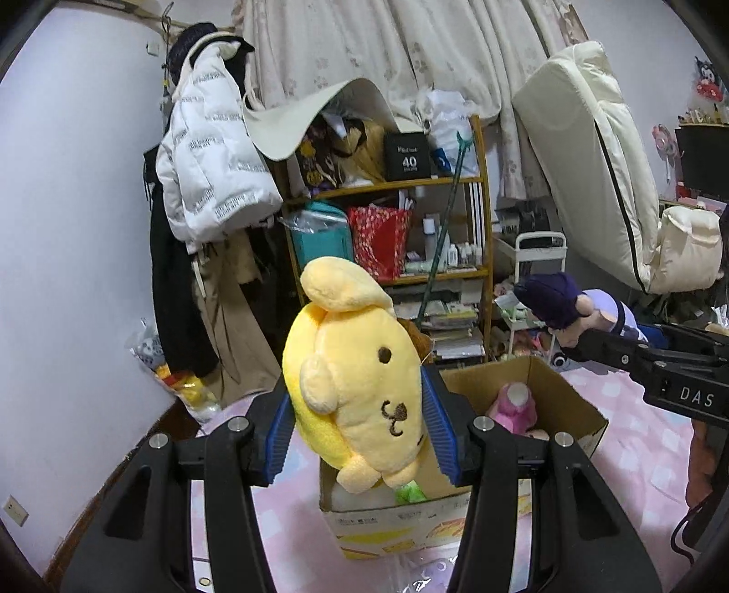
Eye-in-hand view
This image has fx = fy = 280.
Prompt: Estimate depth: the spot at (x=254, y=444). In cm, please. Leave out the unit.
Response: 7.0

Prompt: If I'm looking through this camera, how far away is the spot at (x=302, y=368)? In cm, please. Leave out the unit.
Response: 9.6

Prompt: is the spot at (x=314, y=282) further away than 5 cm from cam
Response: Yes.

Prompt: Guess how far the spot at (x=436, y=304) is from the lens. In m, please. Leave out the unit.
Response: 1.032

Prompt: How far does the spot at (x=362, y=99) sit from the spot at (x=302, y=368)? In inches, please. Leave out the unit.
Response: 38.1

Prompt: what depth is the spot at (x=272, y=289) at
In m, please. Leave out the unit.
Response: 1.055

